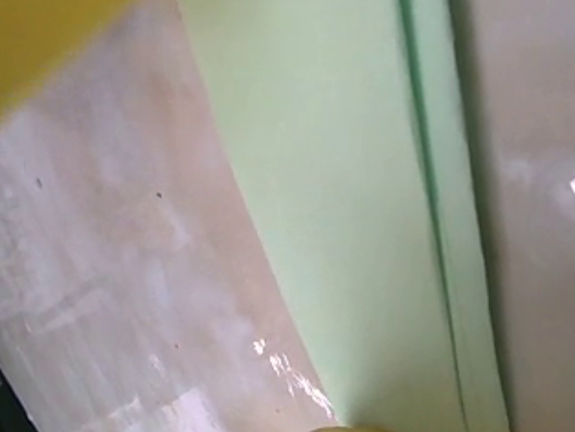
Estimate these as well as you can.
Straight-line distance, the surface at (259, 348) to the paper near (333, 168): 43 mm.
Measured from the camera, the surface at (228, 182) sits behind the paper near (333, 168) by 23 mm.
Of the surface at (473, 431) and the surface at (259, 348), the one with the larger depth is the surface at (259, 348).
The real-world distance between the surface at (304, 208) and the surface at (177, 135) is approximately 33 mm.
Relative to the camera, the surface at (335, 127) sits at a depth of 76 mm.
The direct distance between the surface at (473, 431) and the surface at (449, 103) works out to 35 mm.
